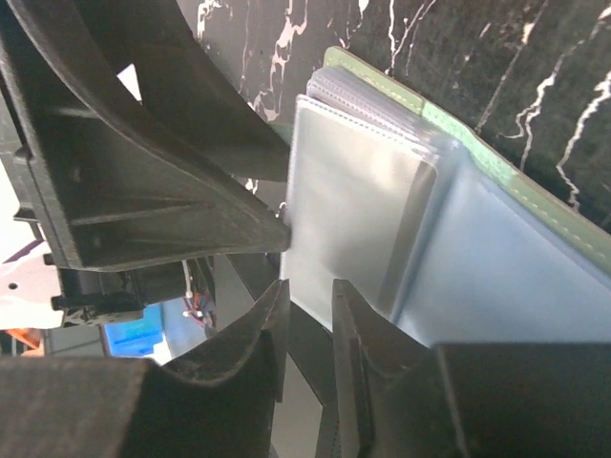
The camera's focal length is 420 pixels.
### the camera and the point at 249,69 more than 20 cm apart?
Yep.

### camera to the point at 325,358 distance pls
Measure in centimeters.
21.1 cm.

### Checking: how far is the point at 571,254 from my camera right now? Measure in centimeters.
9.0 cm.

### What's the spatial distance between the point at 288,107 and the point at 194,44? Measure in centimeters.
5.5 cm.

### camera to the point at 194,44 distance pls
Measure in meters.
0.183 m.

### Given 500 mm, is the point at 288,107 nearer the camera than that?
Yep.

